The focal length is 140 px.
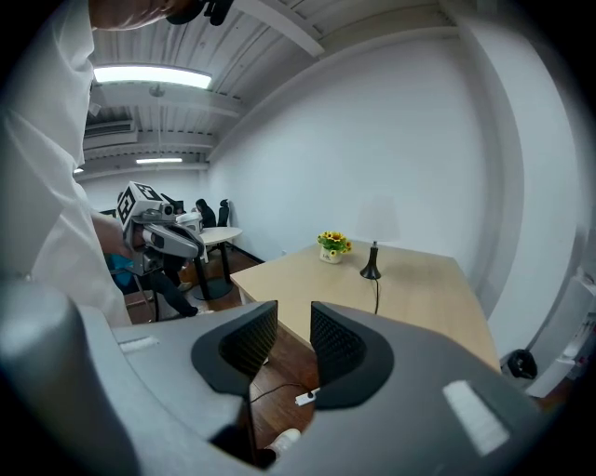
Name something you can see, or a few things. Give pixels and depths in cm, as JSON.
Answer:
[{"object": "lamp", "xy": [370, 269], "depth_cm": 58.0}]

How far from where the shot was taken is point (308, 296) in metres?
0.475

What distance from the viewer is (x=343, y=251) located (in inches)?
26.72

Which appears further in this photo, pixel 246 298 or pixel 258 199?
pixel 258 199

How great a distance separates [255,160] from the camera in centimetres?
191.4

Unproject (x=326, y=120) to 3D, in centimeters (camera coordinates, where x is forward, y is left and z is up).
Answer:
(108.1, -25.8, 107.0)

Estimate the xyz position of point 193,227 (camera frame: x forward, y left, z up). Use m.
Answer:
(1.346, 1.168, 0.087)

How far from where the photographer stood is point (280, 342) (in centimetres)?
94.2

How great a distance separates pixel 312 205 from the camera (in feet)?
4.568

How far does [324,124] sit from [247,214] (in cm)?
180.3

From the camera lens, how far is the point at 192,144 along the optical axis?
8.215 feet

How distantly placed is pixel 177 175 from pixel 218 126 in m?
2.308

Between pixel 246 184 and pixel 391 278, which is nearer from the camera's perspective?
pixel 391 278

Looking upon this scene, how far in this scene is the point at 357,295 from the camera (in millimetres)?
464

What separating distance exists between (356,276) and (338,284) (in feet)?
0.352

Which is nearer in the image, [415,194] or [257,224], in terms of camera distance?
[415,194]

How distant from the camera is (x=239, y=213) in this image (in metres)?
2.525

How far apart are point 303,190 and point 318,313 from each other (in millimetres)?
1442
